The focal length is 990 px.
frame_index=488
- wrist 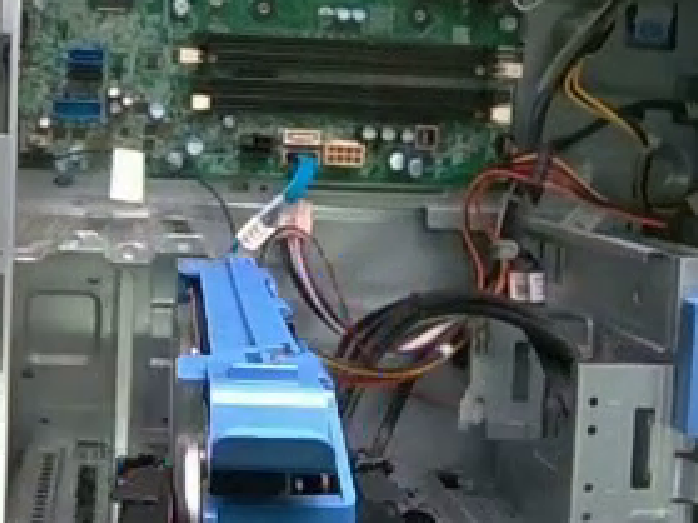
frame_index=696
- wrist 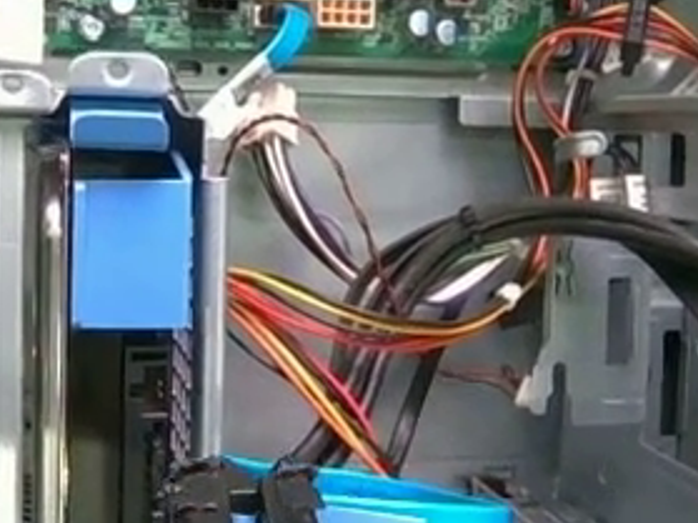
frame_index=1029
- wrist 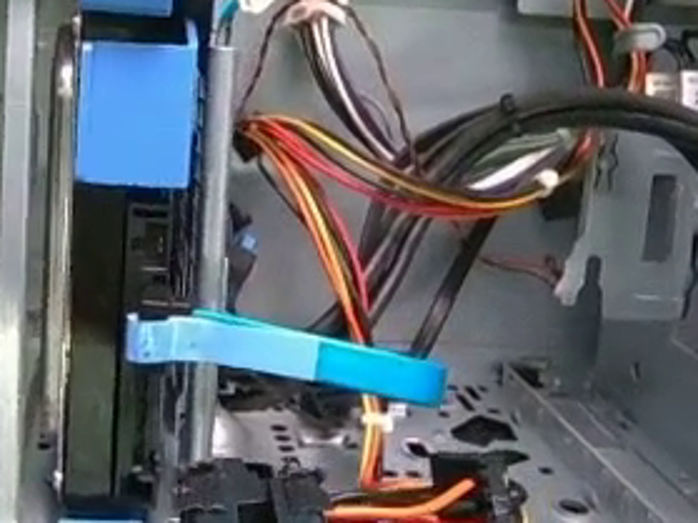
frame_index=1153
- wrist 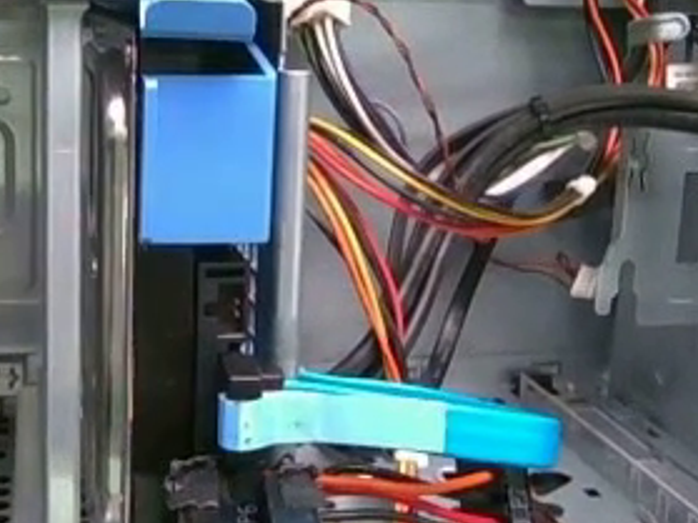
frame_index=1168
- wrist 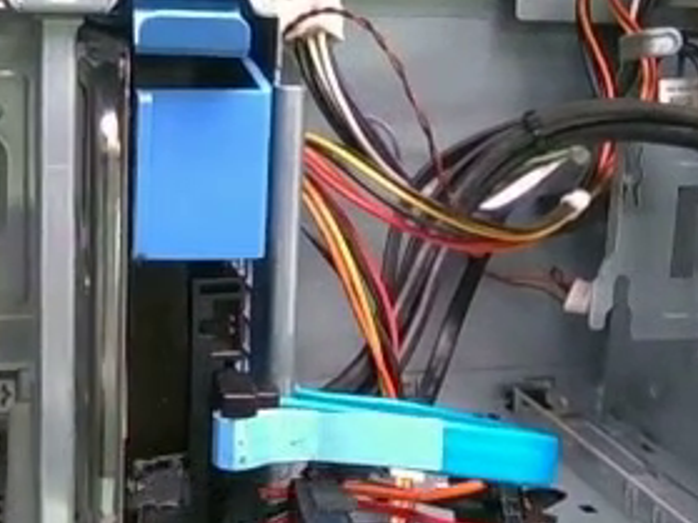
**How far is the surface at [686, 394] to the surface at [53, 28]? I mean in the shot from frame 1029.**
22.3 cm

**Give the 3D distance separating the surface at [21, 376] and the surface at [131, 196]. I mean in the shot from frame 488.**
12.7 cm

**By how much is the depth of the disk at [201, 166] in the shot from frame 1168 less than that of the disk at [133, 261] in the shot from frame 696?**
2.2 cm

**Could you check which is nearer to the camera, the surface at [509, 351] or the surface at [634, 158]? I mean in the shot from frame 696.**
the surface at [634, 158]

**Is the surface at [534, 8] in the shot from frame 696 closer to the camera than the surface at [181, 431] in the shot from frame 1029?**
no

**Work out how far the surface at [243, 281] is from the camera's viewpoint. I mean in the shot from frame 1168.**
16.1 cm

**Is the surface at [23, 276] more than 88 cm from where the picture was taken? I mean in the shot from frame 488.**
no

